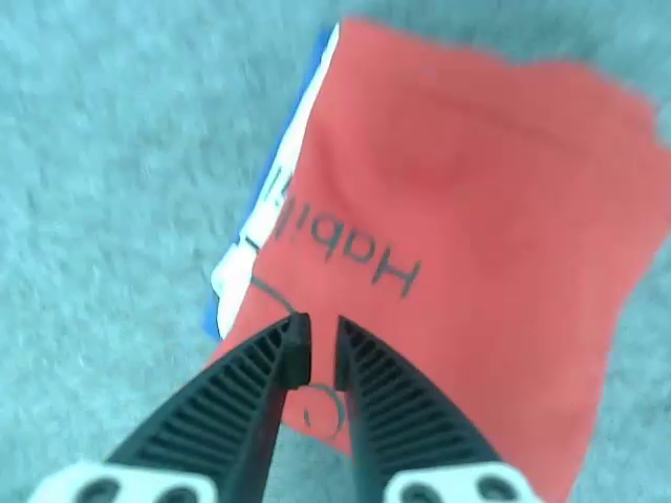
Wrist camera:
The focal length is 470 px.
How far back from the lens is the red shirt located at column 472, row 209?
19.1 cm
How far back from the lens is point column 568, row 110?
18.9 cm
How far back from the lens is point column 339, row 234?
19.3 cm
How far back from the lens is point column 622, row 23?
26.0 cm
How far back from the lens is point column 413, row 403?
9.7 cm
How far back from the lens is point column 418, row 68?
19.6 cm
